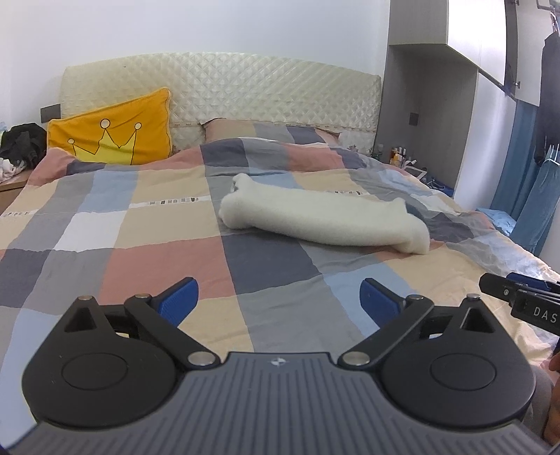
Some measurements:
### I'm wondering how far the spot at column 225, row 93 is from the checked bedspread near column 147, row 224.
approx 0.855 meters

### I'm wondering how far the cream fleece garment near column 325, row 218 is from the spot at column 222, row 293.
approx 0.269 meters

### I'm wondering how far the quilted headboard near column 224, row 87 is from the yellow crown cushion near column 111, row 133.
approx 0.572 meters

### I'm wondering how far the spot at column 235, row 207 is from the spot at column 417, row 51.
approx 1.480 meters

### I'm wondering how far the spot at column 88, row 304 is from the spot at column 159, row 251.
approx 0.444 meters

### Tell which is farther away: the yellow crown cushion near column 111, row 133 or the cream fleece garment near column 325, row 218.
The yellow crown cushion is farther.

